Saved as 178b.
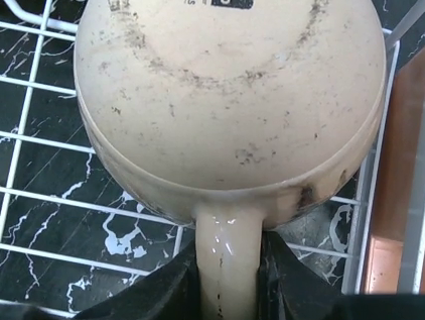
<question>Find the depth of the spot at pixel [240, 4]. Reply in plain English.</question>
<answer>Around 10.9 cm.</answer>
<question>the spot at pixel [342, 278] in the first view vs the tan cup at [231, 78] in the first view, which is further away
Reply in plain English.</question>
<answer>Probably the spot at pixel [342, 278] in the first view.</answer>
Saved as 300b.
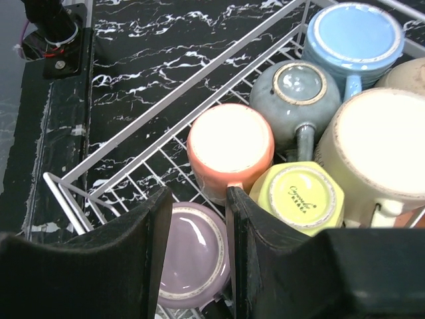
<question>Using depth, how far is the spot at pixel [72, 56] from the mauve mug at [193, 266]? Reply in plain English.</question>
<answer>I'd say 47.7 cm.</answer>
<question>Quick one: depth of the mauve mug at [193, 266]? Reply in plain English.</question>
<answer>Approximately 20.0 cm.</answer>
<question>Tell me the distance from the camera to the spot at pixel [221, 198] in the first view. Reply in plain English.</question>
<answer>10.9 cm.</answer>
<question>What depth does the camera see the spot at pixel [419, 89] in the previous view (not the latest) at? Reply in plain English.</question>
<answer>15.3 cm, roughly.</answer>
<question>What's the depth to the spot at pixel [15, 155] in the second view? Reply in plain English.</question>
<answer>That's 41.7 cm.</answer>
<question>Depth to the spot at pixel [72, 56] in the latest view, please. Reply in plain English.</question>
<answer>Depth: 49.2 cm.</answer>
